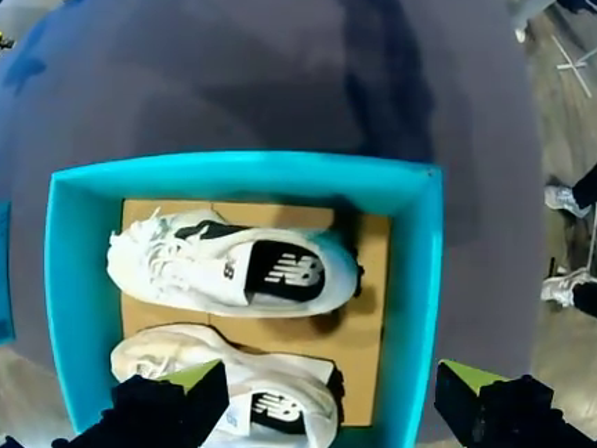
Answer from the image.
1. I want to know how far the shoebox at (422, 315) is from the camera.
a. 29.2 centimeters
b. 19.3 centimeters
b
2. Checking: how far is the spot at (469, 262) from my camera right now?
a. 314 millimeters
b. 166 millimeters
a
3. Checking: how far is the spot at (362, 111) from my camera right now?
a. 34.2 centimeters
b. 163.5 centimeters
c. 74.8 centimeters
a
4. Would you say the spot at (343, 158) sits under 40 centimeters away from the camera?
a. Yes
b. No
a
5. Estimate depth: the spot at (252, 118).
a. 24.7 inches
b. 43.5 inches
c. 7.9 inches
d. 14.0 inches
d
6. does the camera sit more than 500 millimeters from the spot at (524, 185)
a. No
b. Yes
a
